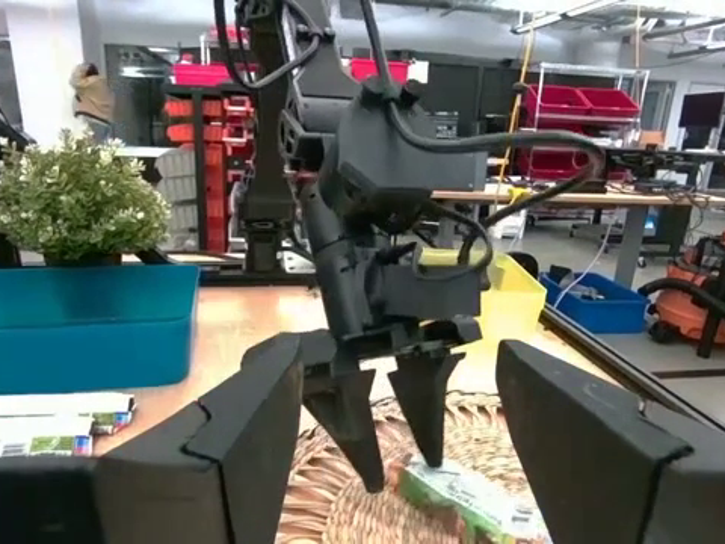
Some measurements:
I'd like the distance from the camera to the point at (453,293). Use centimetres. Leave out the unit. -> 28.4
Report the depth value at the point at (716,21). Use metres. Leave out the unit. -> 4.685
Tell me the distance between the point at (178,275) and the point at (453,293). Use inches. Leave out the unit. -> 16.5
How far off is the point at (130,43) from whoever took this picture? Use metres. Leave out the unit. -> 4.362
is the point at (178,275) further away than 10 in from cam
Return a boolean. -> true
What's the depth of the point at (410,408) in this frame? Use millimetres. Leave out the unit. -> 341
